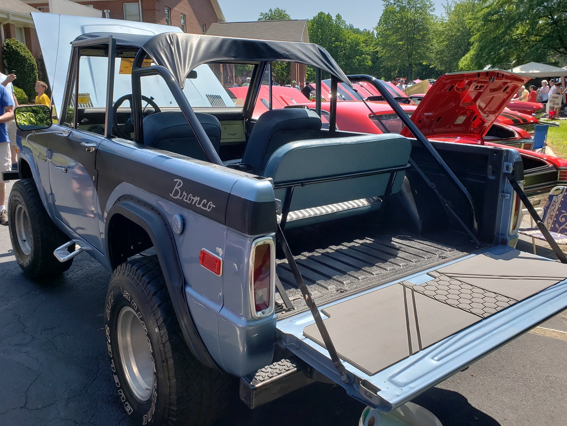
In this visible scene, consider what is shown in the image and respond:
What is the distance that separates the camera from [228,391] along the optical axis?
2.31 m

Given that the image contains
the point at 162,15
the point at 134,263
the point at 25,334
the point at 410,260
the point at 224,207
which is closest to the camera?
the point at 224,207

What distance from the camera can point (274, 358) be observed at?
2077 millimetres

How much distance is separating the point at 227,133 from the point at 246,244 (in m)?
3.18

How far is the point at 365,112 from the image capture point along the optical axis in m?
7.84

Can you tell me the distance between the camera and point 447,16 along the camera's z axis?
60.6 meters

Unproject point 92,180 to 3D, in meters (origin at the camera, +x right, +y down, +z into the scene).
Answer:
(-1.26, -0.22, 3.07)

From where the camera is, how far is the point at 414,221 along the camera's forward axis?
11.3ft

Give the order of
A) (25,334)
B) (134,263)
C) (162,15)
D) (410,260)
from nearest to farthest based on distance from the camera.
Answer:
(134,263) < (410,260) < (25,334) < (162,15)

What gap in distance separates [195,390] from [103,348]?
1598mm

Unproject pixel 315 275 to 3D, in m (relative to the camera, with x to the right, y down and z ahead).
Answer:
(0.19, 0.36, 2.71)

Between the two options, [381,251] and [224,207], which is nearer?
[224,207]

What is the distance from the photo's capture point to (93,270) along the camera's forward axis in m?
4.86

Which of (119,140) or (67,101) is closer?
(119,140)

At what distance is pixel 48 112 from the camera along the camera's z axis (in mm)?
3831

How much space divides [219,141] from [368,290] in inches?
62.4

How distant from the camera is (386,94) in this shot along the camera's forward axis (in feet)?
11.2

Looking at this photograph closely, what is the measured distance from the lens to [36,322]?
3.82 m

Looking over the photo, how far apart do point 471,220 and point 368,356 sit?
5.83ft

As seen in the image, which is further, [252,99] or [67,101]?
[252,99]

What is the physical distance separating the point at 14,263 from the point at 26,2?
30.4 m

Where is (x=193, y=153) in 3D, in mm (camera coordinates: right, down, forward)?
(-632, -414, 3236)

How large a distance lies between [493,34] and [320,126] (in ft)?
104
